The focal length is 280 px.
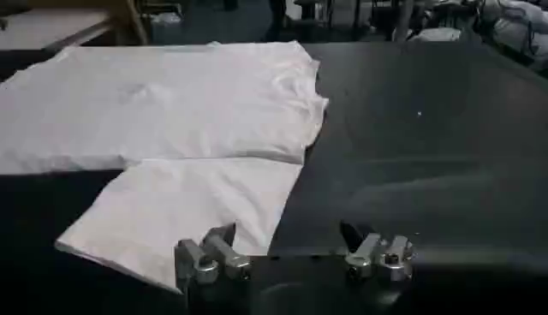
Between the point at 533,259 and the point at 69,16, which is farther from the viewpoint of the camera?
the point at 69,16

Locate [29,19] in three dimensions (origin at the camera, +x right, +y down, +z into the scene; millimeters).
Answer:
(-948, -544, 1064)

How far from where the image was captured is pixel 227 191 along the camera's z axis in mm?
289

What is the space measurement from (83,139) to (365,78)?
0.46 metres

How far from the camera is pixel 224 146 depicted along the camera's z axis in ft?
1.17

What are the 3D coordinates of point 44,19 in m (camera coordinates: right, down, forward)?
(-0.882, -0.540, 1.053)

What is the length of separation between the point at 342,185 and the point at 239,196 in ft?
0.36

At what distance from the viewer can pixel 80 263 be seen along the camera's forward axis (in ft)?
0.79

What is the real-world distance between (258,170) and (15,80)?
0.59 metres

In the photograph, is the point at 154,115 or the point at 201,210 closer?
the point at 201,210

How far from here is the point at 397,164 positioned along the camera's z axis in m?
0.32

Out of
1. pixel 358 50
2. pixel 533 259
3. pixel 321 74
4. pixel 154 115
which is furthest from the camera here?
pixel 358 50

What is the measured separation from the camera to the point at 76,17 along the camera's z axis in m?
1.06

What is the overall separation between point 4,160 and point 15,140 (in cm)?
4.8

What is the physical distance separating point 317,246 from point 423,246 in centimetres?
9.1

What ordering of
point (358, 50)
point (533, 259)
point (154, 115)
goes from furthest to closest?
point (358, 50) > point (154, 115) > point (533, 259)

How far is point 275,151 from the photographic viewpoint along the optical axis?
341 mm

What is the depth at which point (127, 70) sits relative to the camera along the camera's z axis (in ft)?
1.91

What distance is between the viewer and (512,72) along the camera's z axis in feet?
1.64

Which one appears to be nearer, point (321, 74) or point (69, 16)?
point (321, 74)

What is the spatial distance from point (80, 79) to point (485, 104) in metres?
0.73

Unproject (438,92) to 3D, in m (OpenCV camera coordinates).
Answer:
(0.265, -0.111, 0.450)

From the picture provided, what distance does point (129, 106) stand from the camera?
451 mm
